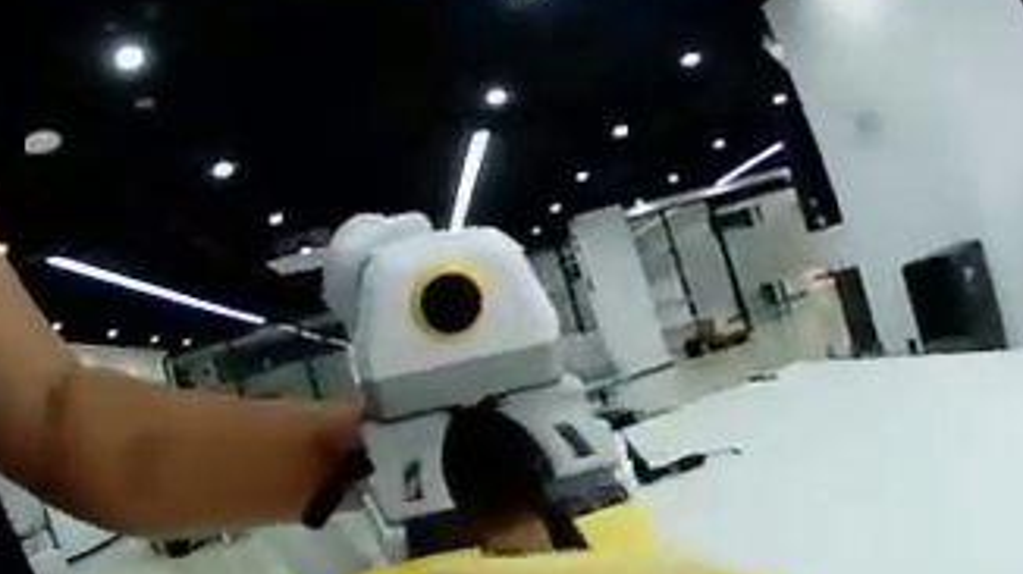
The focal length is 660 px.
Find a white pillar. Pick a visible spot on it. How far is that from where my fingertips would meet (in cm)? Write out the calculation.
Where the fingertips would meet: at (619, 544), depth ≈ 12.8 cm
White pillar: at (622, 305), depth ≈ 559.8 cm
Ahead = object depth - fingertip depth = 559.8 - 12.8 = 547.0 cm
Right of the fingertips ≈ 48.2 cm
Down from the fingertips ≈ 20.4 cm
Distance = √(ahead² + right² + down²) = √(547.0² + 48.2² + 20.4²) = 549.5 cm
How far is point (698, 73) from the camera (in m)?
4.443
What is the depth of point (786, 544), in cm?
75.9
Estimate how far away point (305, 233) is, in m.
5.320
